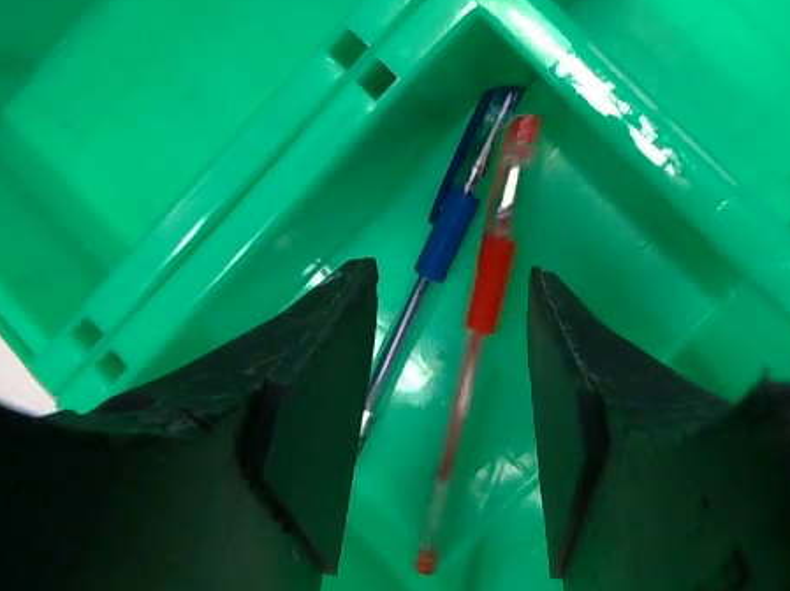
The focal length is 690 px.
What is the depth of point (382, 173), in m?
0.193
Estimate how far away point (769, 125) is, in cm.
21.7
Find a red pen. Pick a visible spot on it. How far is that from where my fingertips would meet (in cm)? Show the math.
Where the fingertips would meet: pixel (446, 282), depth ≈ 14.9 cm
Red pen: pixel (497, 250), depth ≈ 21.2 cm
Ahead = object depth - fingertip depth = 21.2 - 14.9 = 6.3 cm
Right of the fingertips ≈ 1.3 cm
Down from the fingertips ≈ -0.3 cm
Total distance = √(ahead² + right² + down²) = √(6.3² + 1.3² + (-0.3)²) = 6.4 cm
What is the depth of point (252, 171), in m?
0.150
